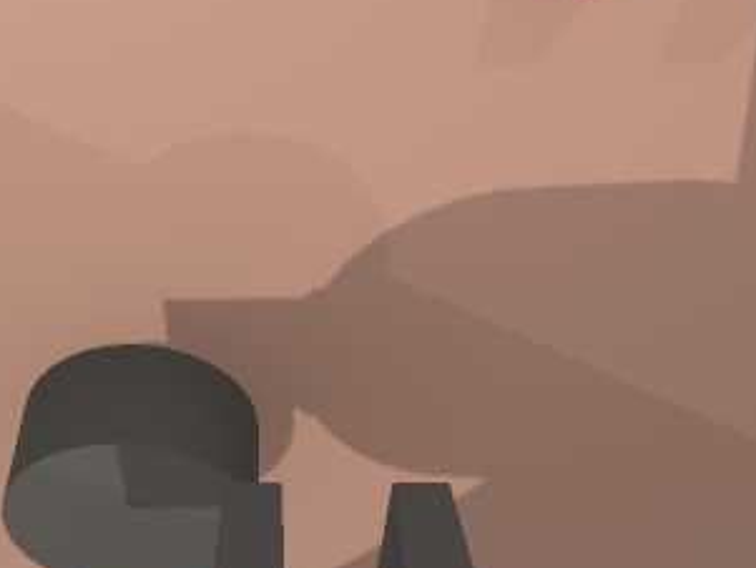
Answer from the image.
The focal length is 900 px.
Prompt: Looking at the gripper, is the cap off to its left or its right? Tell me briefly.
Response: The answer is left.

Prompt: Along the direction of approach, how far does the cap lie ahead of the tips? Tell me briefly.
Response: Roughly 1.3 centimetres ahead of the tips.

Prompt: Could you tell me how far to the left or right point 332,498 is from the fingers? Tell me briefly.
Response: Roughly 0.5 centimetres right for point 332,498.

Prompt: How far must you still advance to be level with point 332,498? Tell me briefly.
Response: 3.3 centimetres forward.

